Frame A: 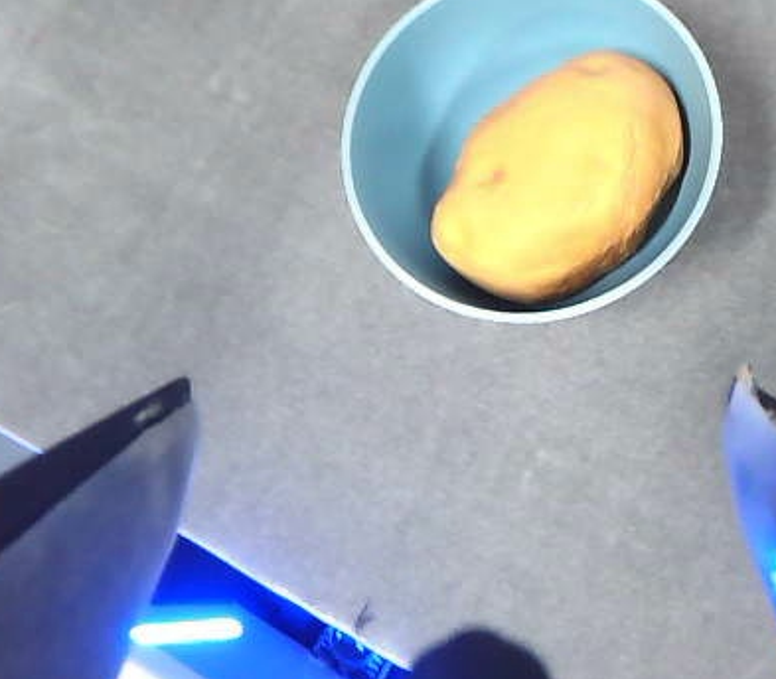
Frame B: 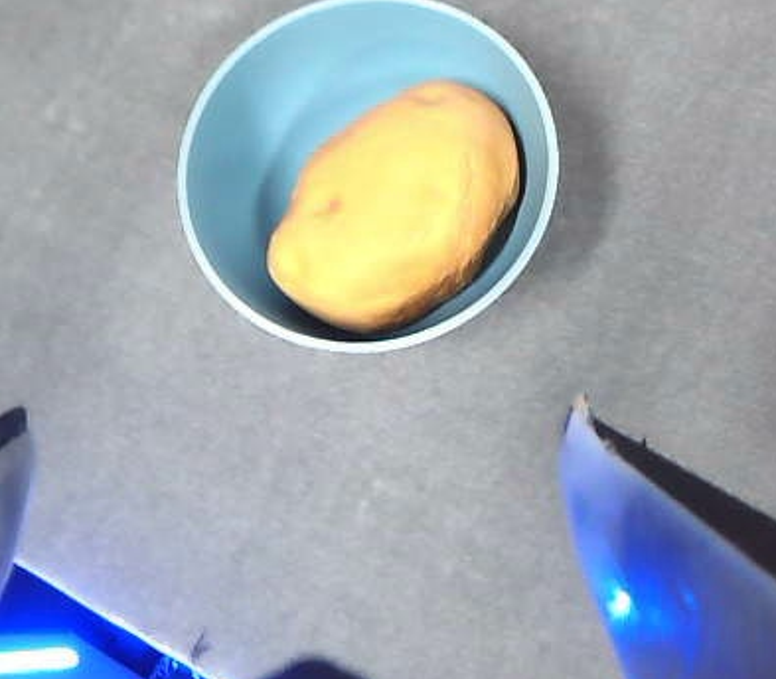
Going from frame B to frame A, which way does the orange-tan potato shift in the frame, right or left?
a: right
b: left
a
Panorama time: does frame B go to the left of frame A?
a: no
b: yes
a
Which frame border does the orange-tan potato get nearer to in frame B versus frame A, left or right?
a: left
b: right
a
